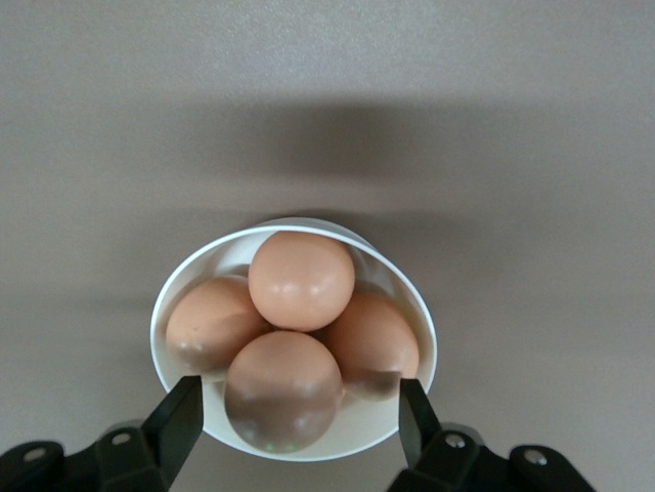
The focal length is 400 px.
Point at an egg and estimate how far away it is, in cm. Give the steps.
Pixel: (301, 274)
Endpoints: (248, 272), (352, 290)
Apparent span = √((352 − 248)² + (290 − 272)²) = 106 px
Physical span ≈ 4.1 cm
Depth = focal length × physical span ÷ apparent span = 400 × 4.1 ÷ 106 = 15.5 cm
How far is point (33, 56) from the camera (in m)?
0.165
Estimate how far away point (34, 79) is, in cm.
16.8
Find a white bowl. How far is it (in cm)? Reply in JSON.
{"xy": [362, 424], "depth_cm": 18.8}
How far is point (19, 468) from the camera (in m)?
0.096
